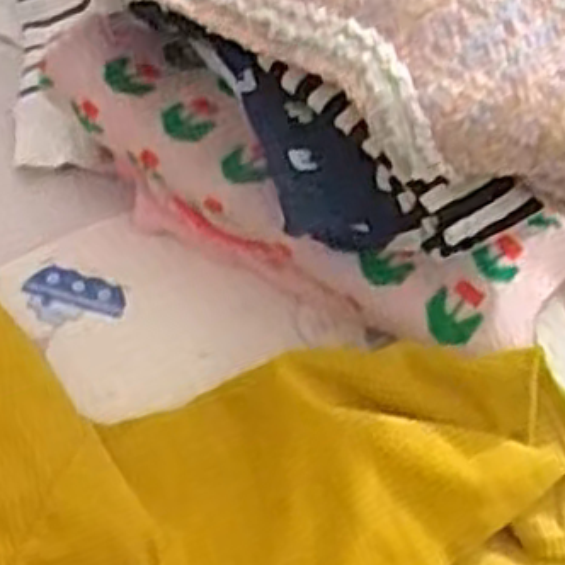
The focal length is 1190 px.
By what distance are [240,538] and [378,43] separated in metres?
0.21

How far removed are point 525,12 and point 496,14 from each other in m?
0.01

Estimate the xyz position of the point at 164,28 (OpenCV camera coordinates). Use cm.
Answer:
(-5.9, -12.6, 58.1)

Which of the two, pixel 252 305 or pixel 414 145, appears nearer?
pixel 414 145

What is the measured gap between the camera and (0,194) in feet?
2.03

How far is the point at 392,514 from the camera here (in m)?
0.50

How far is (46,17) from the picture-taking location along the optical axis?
0.68m

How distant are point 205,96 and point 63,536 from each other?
0.712 feet

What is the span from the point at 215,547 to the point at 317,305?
0.15 metres

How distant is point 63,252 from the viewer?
60.1 centimetres

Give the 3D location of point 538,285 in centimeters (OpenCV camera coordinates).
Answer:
(12.2, 0.1, 56.9)

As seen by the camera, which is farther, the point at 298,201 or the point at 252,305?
the point at 252,305

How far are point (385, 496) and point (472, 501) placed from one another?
0.120 feet

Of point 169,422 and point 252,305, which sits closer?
point 169,422

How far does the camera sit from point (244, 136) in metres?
0.57

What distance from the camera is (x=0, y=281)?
0.58 meters

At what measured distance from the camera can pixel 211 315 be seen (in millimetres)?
587

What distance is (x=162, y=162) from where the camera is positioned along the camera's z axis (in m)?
0.55

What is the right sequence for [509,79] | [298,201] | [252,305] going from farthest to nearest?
[252,305] > [298,201] > [509,79]

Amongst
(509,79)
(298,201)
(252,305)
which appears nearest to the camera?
(509,79)

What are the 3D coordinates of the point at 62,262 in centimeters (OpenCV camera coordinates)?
(-11.1, -1.0, 59.8)

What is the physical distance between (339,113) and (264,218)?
0.08 m

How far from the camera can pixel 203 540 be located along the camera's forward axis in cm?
51.3
